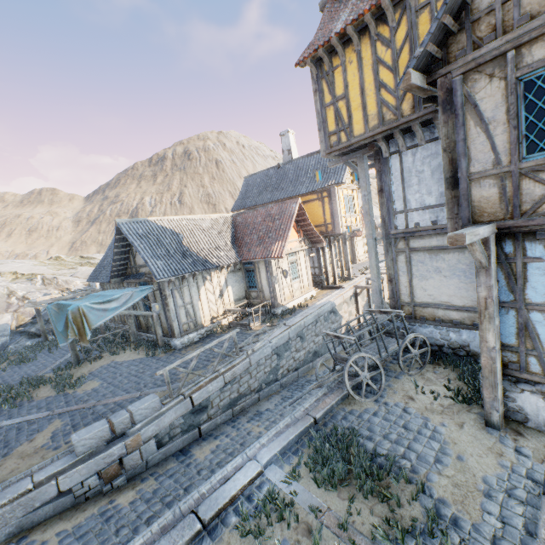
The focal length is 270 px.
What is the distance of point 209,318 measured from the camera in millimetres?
14656

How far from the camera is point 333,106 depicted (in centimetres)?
884

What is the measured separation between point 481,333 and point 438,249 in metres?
3.33

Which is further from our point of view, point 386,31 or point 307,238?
point 307,238

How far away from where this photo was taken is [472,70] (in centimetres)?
488

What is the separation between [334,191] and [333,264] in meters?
5.06

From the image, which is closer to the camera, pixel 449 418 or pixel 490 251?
pixel 490 251

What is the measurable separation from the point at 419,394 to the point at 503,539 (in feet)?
10.8

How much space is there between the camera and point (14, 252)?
73.2 meters

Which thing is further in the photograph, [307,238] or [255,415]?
[307,238]

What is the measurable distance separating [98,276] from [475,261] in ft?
65.1

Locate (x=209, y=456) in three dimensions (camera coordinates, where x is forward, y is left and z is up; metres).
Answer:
(7.77, 1.81, -5.25)

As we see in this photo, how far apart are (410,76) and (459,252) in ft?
15.8

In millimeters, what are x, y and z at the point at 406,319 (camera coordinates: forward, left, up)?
(9102, -4480, -1579)

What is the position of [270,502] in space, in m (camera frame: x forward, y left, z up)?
(4.73, 0.04, -4.00)

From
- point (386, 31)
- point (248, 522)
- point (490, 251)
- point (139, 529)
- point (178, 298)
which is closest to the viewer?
point (248, 522)

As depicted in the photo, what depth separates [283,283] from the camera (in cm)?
1612

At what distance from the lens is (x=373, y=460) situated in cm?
525

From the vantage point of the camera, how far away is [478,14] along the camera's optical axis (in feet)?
15.3

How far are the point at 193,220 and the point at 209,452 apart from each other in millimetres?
12228

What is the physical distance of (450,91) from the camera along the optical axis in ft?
17.0

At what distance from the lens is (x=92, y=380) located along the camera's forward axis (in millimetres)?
10953

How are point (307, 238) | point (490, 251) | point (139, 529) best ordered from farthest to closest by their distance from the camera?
point (307, 238)
point (139, 529)
point (490, 251)
